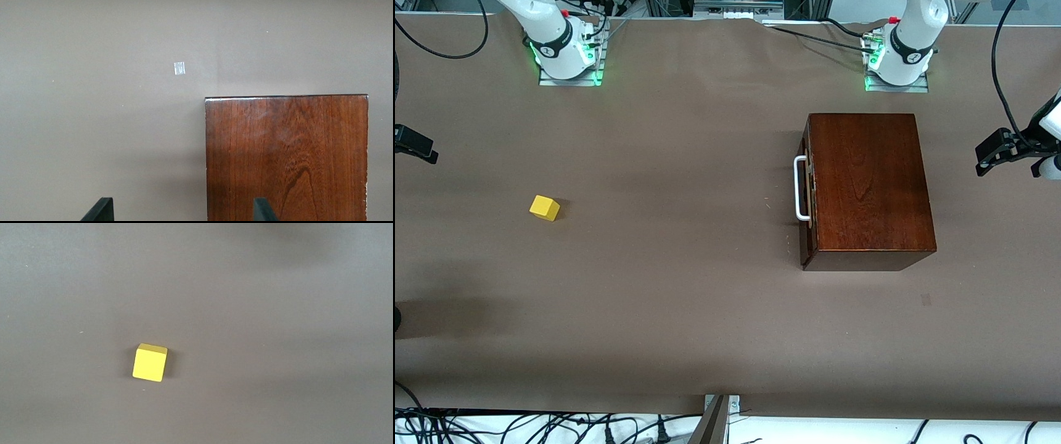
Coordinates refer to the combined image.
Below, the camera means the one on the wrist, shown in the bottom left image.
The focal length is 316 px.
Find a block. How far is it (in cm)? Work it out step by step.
Location: (150, 363)
Endpoints: (134, 359), (165, 365)
Apparent size = √((165 - 134)² + (365 - 359)²) = 32 px
True size ≈ 5.2 cm
Distance = focal length · true size / apparent size = 316 · 5.2 / 32 = 51.4 cm
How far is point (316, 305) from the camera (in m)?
0.553
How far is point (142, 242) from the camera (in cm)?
53.2
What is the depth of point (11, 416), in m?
0.595
